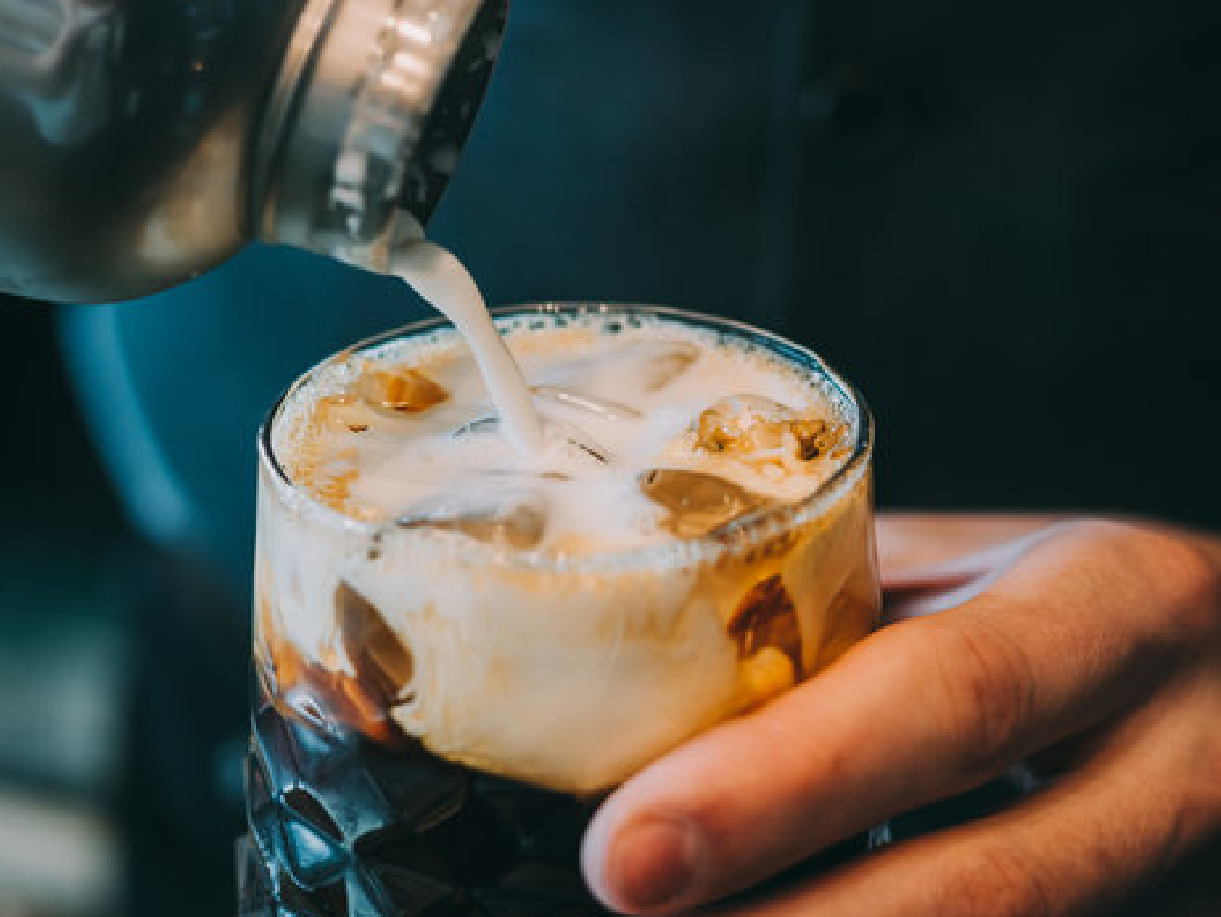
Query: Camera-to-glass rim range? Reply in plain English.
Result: The glass rim has a depth from the camera of 27.7 centimeters.
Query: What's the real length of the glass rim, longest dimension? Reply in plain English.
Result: The true length of the glass rim, not its pixel size, is 8.2 centimeters.
